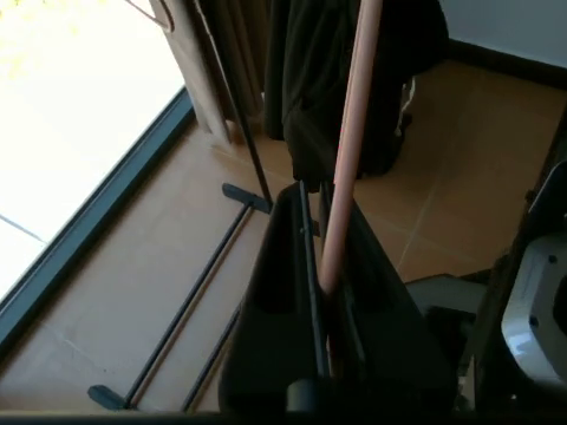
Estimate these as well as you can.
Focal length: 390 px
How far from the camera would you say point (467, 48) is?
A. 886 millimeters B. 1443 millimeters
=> B
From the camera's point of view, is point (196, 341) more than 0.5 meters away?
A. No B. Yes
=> B
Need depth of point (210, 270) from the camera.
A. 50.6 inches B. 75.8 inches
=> A
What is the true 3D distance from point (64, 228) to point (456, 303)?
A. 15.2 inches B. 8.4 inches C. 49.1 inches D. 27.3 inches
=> C
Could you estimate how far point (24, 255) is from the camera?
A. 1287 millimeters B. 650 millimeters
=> A
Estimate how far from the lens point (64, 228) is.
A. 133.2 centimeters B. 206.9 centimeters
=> A
